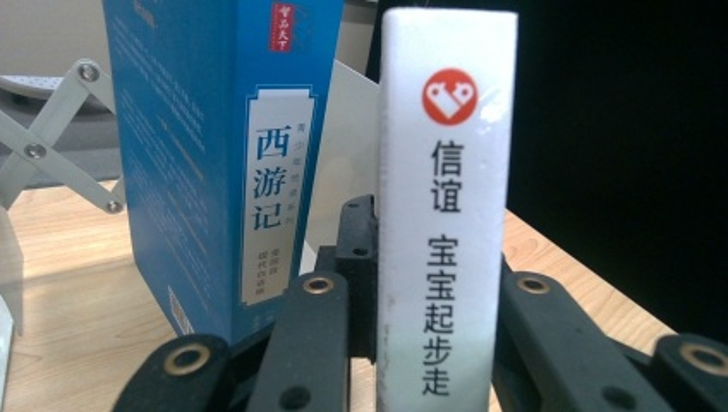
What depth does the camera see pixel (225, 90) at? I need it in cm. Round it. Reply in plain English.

Pixel (225, 90) sits about 10 centimetres away.

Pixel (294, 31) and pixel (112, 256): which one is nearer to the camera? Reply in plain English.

That's pixel (294, 31).

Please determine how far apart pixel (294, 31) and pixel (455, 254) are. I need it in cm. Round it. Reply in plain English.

7 centimetres

